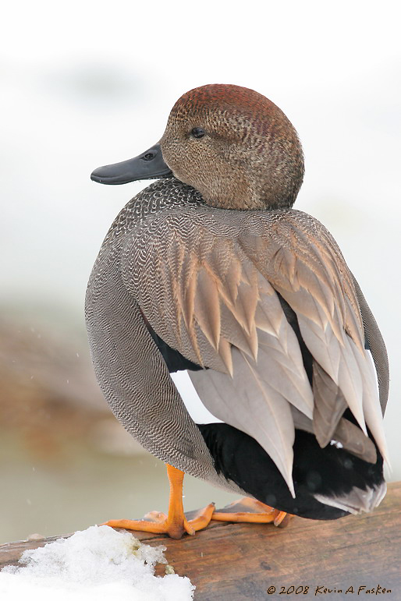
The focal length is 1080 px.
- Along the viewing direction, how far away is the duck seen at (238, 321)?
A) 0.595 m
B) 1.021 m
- A
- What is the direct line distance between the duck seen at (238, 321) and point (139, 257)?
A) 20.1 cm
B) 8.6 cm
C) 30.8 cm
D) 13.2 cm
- B
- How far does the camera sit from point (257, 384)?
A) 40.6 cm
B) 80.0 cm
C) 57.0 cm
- C
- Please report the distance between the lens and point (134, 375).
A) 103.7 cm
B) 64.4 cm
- B
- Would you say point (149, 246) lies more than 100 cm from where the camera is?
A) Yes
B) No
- B
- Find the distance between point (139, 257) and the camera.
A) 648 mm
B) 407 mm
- A
